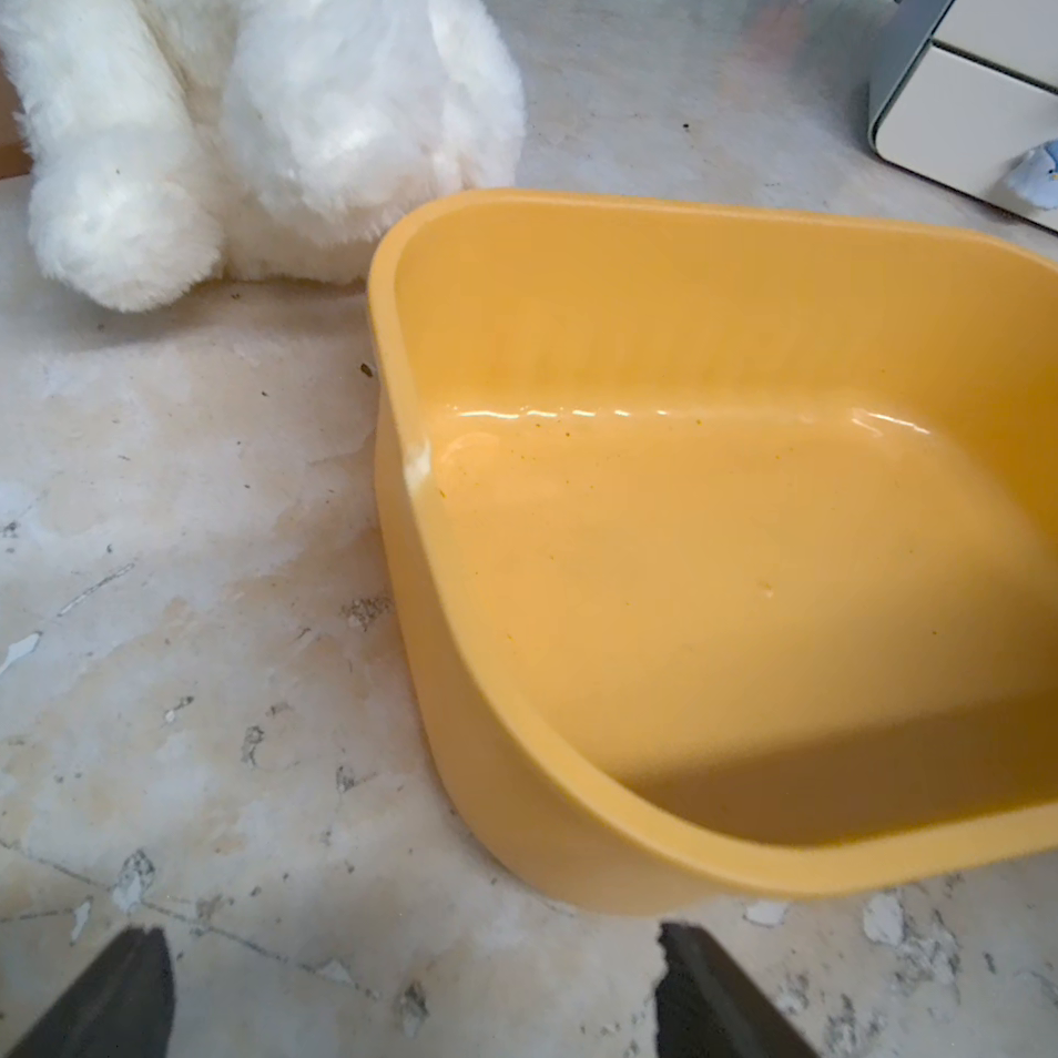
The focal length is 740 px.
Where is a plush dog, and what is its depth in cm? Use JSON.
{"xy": [256, 58], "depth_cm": 14.7}
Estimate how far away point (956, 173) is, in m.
0.418
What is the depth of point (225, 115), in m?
0.154
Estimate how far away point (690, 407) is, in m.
0.253
